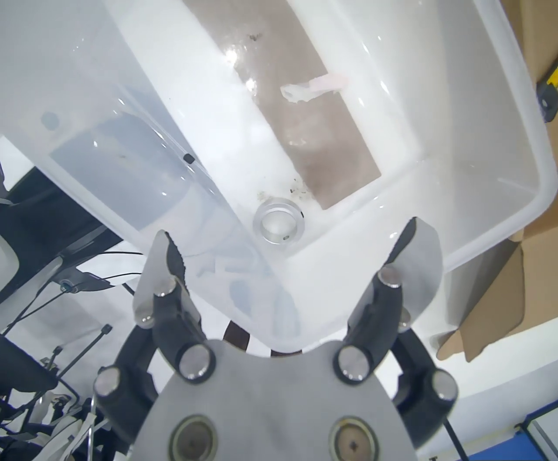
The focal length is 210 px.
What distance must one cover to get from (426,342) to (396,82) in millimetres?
343

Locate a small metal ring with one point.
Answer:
(280,222)

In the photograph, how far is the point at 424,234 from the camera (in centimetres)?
9.3

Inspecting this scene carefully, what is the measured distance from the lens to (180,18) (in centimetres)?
14.3

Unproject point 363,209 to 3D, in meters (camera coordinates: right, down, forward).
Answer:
(0.086, -0.013, 0.207)

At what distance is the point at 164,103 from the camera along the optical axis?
168 millimetres

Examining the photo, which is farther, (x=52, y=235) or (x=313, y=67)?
(x=52, y=235)

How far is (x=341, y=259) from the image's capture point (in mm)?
231

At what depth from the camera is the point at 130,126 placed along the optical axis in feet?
0.574

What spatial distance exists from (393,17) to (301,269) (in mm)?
233

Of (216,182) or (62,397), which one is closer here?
(216,182)

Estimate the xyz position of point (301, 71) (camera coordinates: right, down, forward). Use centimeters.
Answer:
(1.8, -11.6, 15.7)

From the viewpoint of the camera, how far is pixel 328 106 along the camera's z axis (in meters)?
0.168

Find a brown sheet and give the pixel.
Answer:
(305, 130)

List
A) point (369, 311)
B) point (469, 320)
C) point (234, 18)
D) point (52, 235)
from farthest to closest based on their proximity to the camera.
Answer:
point (52, 235), point (469, 320), point (234, 18), point (369, 311)

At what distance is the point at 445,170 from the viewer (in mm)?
187

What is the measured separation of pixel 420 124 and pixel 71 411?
2.957 metres

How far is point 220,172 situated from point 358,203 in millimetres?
135

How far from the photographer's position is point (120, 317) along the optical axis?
4.105 ft
